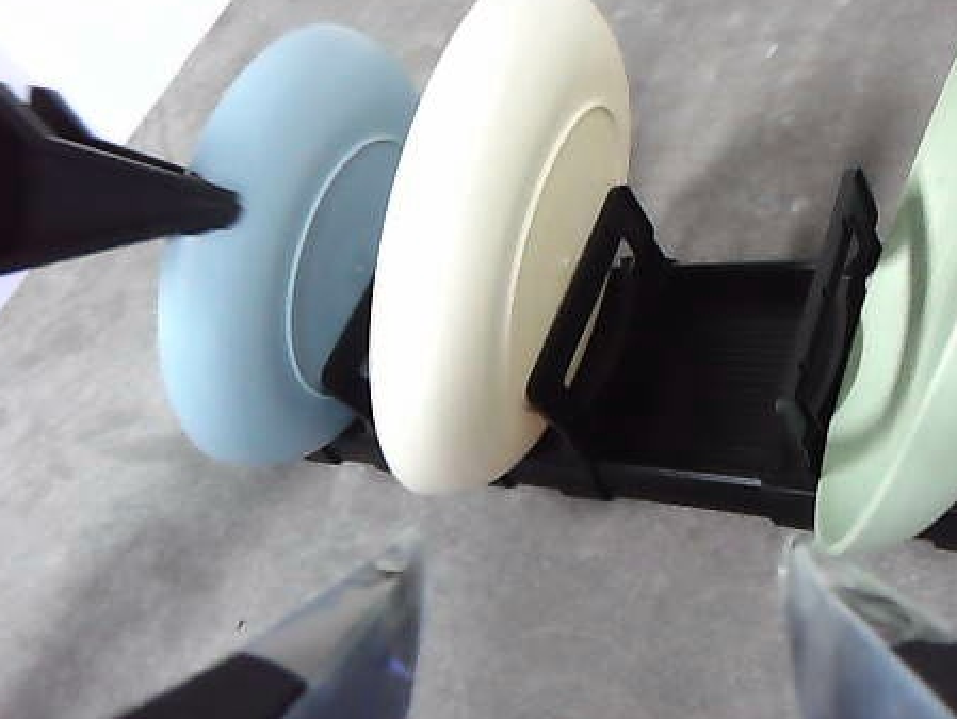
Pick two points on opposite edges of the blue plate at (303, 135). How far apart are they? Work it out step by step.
Real size ≈ 18.4 cm
Edges: (231, 459), (321, 26)
Apparent size = √((321 - 231)² + (459 - 26)²) = 442 px
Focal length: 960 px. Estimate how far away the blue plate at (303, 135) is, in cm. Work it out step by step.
Depth = focal length · real size / apparent size = 960 · 18.4 / 442 = 40.0 cm
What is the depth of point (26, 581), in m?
0.58
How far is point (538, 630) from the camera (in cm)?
38.9
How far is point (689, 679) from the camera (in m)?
0.35
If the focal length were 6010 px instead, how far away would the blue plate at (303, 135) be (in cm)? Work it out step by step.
Depth = focal length · real size / apparent size = 6010 · 18.4 / 442 = 250.2 cm
